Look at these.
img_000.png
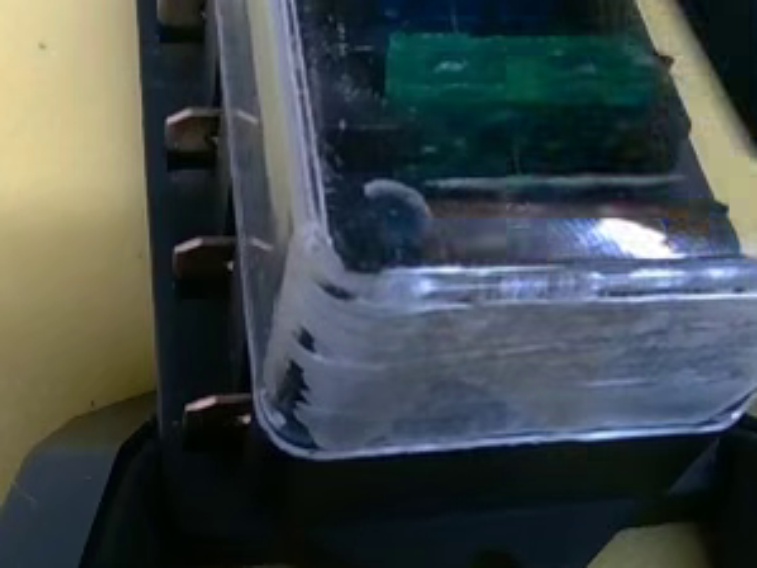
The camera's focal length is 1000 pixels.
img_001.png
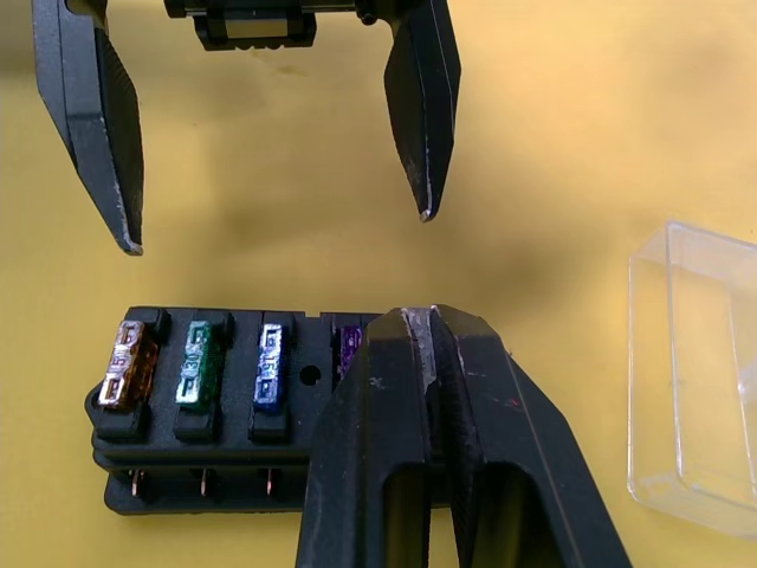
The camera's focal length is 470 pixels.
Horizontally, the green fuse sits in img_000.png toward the right.
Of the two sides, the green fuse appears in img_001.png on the left.
